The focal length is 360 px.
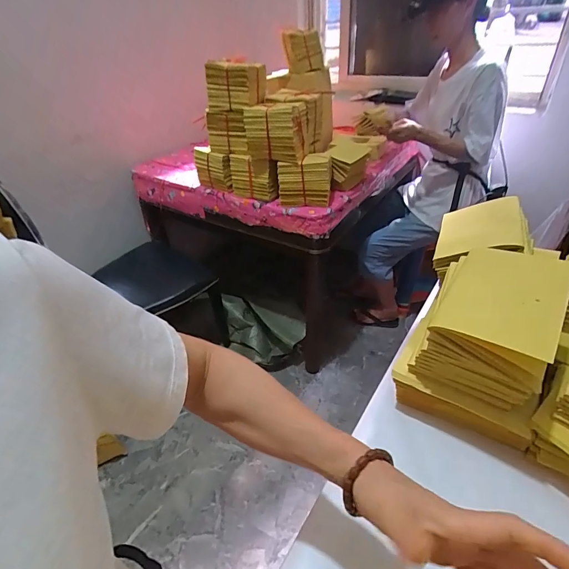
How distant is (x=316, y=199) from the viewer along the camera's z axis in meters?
1.240

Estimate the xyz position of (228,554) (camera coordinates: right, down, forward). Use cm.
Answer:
(-17.5, 84.6, 113.9)

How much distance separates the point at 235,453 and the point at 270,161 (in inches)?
43.03

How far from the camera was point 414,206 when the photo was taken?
1605 millimetres

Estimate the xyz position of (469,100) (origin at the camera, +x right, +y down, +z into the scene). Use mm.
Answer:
(687, -685, 1350)

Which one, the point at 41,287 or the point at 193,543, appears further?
the point at 193,543

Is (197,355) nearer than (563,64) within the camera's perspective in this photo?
Yes

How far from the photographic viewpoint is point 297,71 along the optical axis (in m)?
1.616

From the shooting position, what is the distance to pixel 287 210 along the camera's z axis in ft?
4.099

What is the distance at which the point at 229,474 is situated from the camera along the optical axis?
52.98 inches

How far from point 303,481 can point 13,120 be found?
210.9cm

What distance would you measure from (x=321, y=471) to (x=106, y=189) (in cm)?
192.6

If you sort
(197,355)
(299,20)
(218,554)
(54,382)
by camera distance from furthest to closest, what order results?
(299,20) > (218,554) > (197,355) > (54,382)

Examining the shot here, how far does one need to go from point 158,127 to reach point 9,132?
0.833 meters

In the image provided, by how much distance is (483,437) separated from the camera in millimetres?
474

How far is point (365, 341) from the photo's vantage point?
1884mm

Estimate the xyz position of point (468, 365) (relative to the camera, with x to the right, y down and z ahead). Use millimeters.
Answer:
(204, 89, 403)

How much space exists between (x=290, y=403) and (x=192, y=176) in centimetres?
136.1

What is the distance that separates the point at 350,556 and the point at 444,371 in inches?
8.79

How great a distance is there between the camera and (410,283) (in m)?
2.048

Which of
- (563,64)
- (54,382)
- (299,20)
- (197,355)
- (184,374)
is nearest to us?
(54,382)

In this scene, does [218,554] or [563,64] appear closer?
[218,554]

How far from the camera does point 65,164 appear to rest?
1826 millimetres
